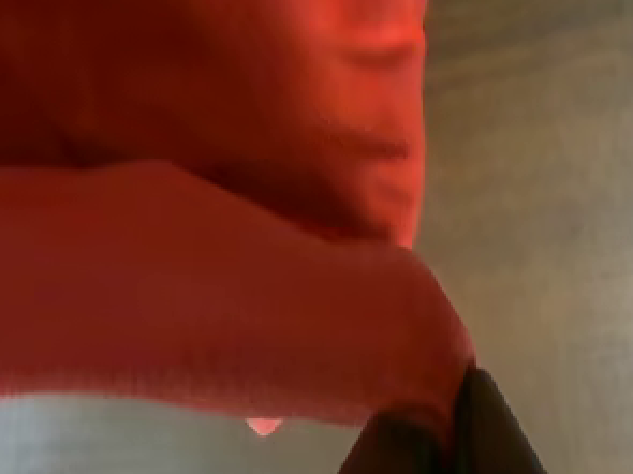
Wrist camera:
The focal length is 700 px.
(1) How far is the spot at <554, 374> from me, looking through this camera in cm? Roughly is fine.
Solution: It's about 25 cm away.
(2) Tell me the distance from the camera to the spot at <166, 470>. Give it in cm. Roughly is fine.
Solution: About 31 cm from the camera.
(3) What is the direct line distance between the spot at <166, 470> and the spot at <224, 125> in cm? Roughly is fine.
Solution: Roughly 15 cm.
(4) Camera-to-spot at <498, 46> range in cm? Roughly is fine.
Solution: Roughly 21 cm from the viewpoint.
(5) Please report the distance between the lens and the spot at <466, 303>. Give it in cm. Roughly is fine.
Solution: Looks like 24 cm.
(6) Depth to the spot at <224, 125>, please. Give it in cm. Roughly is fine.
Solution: The depth is 24 cm.
